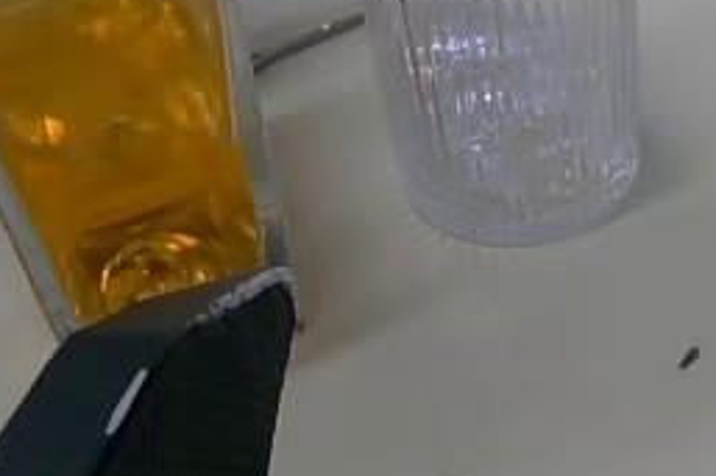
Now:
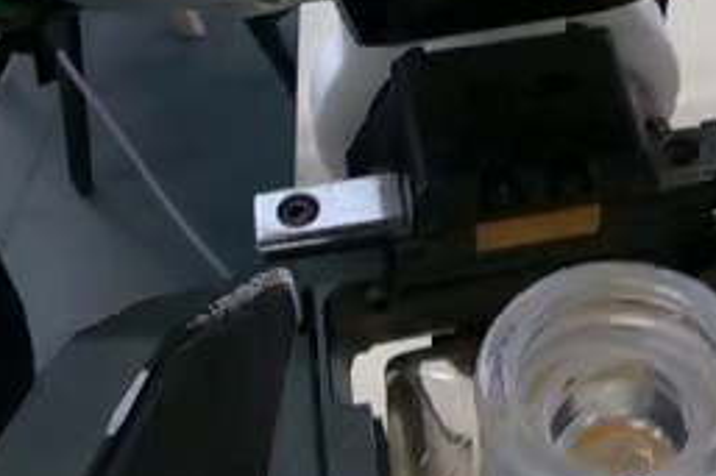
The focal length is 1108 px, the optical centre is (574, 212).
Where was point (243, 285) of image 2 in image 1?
on the gripper
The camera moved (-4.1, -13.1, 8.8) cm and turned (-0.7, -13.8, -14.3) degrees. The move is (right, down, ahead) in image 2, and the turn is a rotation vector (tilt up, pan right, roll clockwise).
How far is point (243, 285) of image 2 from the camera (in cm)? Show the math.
Same point in image 1: it moves with the camera, so can't triangulate
Depth by eye: about 8.8 cm
